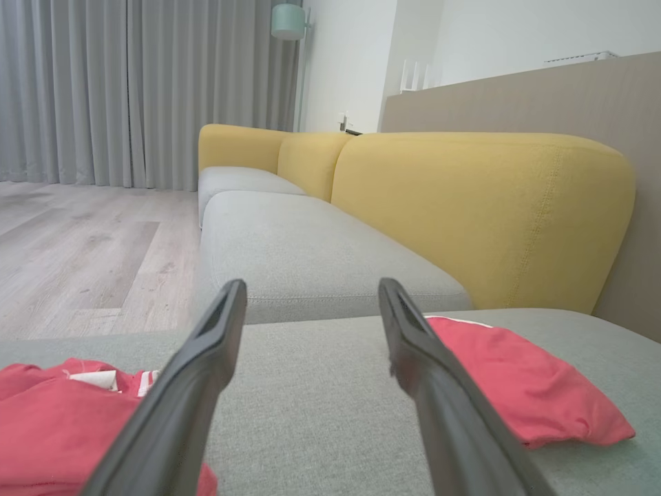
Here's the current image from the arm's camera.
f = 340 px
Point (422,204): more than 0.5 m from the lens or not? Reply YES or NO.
YES
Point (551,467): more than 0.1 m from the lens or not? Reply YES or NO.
YES
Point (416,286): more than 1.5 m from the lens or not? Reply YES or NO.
NO
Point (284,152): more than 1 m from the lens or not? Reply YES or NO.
YES
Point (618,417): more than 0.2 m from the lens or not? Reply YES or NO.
YES
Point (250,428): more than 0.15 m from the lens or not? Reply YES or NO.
YES
